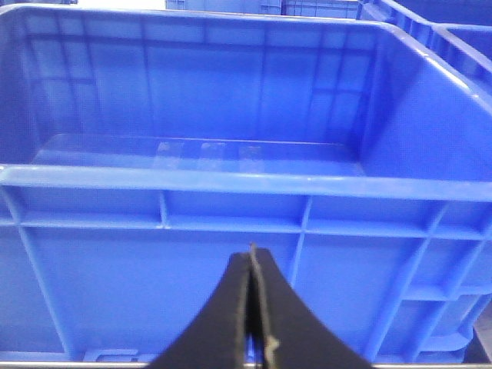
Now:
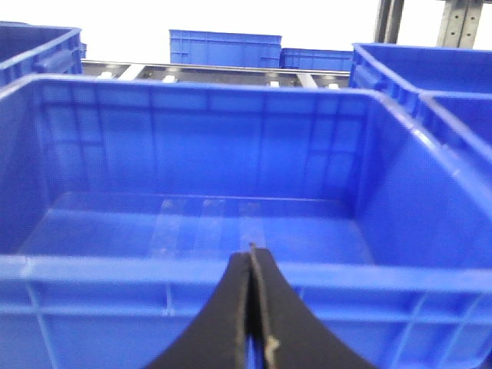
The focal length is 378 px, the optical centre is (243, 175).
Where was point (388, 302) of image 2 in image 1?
[403, 218]
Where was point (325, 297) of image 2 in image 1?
[334, 212]
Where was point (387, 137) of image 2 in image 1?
[398, 69]
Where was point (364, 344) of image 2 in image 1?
[374, 265]
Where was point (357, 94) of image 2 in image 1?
[366, 26]
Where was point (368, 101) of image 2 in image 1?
[378, 34]
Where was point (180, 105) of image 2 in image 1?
[175, 37]
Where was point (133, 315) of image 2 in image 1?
[125, 232]
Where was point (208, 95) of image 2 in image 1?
[205, 26]
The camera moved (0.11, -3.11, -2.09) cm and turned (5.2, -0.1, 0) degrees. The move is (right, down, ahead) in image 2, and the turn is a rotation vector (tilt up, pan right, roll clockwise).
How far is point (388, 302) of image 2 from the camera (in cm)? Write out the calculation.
Match in image 1: (403, 218)
Lens distortion: small
With the camera's turn undone = (403, 218) rotated by (-5.2, 0.1, 0) degrees = (406, 253)
Disparity in y = 253 − 302 = -49 px
Pixels from centre = 253 − 175 = 78 px
Depth = (focal length × move down − pixels from centre × move ahead) / disparity = (378 × (-3.11) − 78 × (-2.09)) / (-49) = (-1175.58 − (-163.02)) / (-49) = -1012.56 / (-49) = 20.7 cm
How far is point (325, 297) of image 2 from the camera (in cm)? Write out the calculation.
Match in image 1: (334, 212)
Lens distortion: small
With the camera's turn undone = (334, 212) rotated by (-5.2, 0.1, 0) degrees = (336, 247)
Disparity in y = 247 − 297 = -50 px
Pixels from centre = 247 − 175 = 72 px
Depth = (focal length × move down − pixels from centre × move ahead) / disparity = (378 × (-3.11) − 72 × (-2.09)) / (-50) = (-1175.58 − (-150.48)) / (-50) = -1025.1 / (-50) = 20.5 cm
